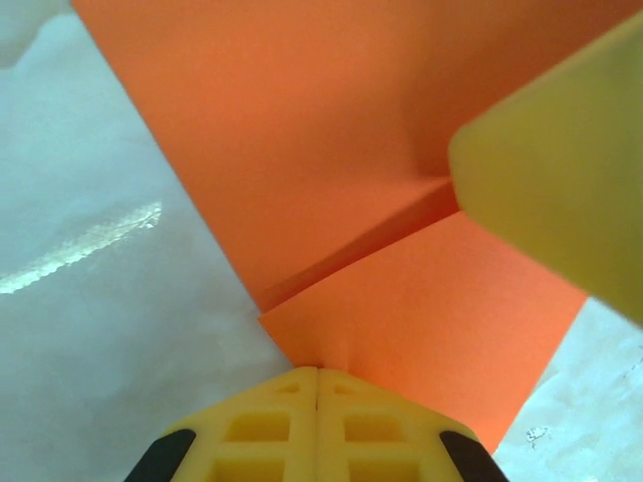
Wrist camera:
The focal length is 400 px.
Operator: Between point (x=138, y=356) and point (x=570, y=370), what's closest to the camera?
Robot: point (x=138, y=356)
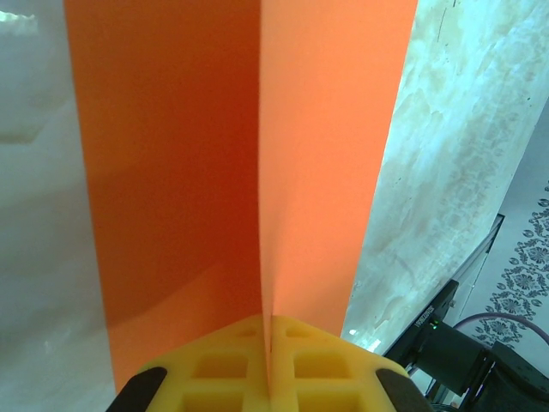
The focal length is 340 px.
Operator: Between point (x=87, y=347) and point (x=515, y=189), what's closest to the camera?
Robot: point (x=87, y=347)
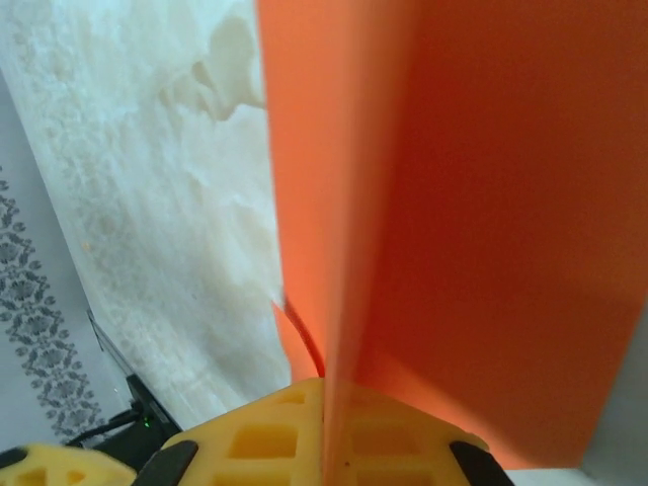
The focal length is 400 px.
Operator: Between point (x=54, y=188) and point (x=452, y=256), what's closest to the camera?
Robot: point (x=452, y=256)
